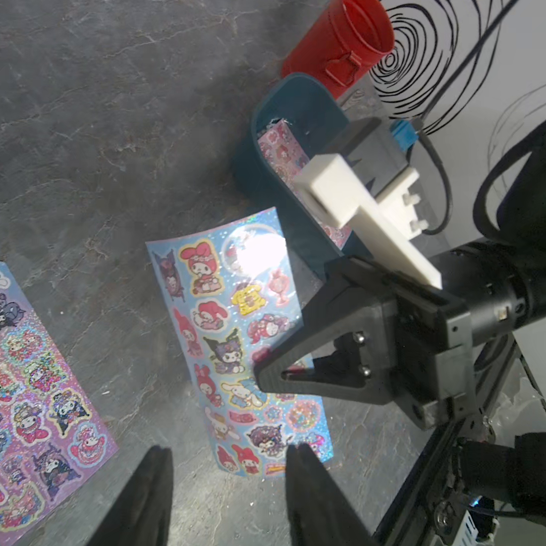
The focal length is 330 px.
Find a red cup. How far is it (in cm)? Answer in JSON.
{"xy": [348, 40], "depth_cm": 39.4}
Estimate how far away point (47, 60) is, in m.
0.316
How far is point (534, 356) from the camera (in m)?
0.631
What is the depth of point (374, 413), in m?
0.422
